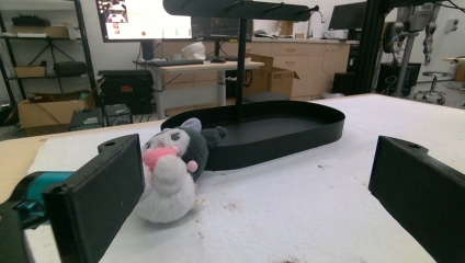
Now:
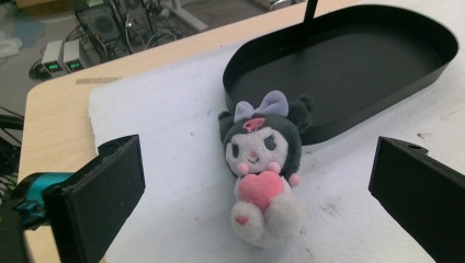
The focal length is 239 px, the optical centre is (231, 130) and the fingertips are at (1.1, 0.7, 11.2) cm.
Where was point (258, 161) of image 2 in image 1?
[162, 148]
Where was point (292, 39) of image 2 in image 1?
[228, 118]
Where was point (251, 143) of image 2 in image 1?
[161, 137]
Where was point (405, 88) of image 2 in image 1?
[303, 131]
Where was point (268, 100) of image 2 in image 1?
[186, 123]
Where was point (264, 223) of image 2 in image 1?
[151, 179]
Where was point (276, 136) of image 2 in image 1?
[181, 132]
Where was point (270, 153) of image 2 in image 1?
[173, 142]
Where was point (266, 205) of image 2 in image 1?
[154, 161]
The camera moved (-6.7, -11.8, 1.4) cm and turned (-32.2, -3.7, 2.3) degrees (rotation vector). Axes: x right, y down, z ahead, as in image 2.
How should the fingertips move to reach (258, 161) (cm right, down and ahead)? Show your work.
Match in image 1: (162, 148)
Lens distortion: small
Without the rotation = (162, 148) rotated by (32.2, 3.7, -2.3) degrees = (169, 7)
Parallax in y = 7 − 161 = -154 px
Pixels from centre = 7 − 130 = -123 px
Depth = (focal length × move down − pixels from centre × move ahead) / parallax = (239 × (-11.8) − (-123) × 1.4) / (-154) = (-2820.2 − (-172.2)) / (-154) = -2648 / (-154) = 17.2 cm
Right of the camera = (x − centre x) × depth / focal length = (258 − 231) × 17.2 / 239 = 1.9 cm
Down from the camera = (y − centre y) × depth / focal length = (161 − 130) × 17.2 / 239 = 2.2 cm
Offset = (right, down, depth) − fingertips = (1.9, 2.2, 17.2) − (1.1, 0.7, 11.2) = (0.8, 1.5, 6.0) cm
If I closed now, would that point be between the fingertips? no
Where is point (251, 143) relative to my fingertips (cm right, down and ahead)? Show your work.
Match in image 1: (161, 137)
Lens distortion: small
Without the rotation = (161, 137) rotated by (32.2, 3.7, -2.3) degrees = (166, -6)
Parallax in y = -6 − 143 = -149 px
Pixels from centre = -6 − 130 = -136 px
Depth = (focal length × move down − pixels from centre × move ahead) / parallax = (239 × (-11.8) − (-136) × 1.4) / (-149) = (-2820.2 − (-190.4)) / (-149) = -2629.8 / (-149) = 17.6 cm
Right of the camera = (x − centre x) × depth / focal length = (251 − 231) × 17.6 / 239 = 1.5 cm
Down from the camera = (y − centre y) × depth / focal length = (143 − 130) × 17.6 / 239 = 1.0 cm
Offset = (right, down, depth) − fingertips = (1.5, 1.0, 17.6) − (1.1, 0.7, 11.2) = (0.4, 0.3, 6.4) cm
If I closed now, would that point be between the fingertips? no
